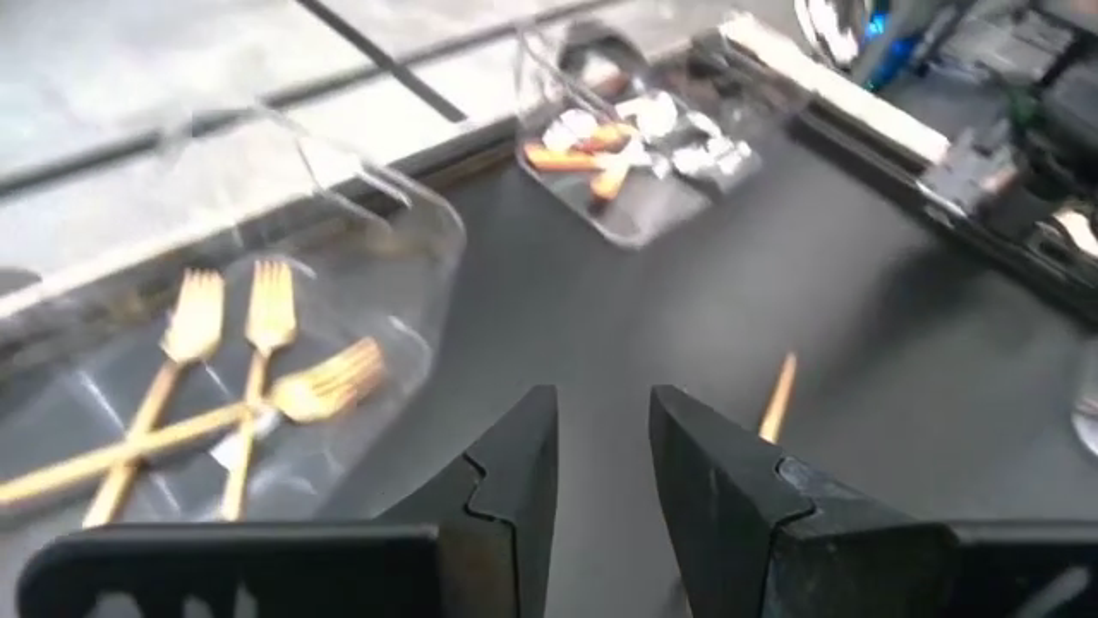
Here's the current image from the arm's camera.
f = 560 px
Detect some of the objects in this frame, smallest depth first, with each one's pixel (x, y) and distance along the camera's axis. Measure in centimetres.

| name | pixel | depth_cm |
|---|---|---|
| wooden fork | [323, 392] | 31.2 |
| wooden fork | [193, 333] | 31.8 |
| wooden fork | [270, 327] | 33.0 |
| wooden stick | [769, 430] | 35.7 |
| clear plastic container | [371, 251] | 39.0 |
| orange handled utensil | [608, 184] | 47.1 |
| orange handled utensil | [542, 158] | 47.5 |
| orange handled utensil | [606, 136] | 50.5 |
| clear plastic container | [639, 146] | 50.7 |

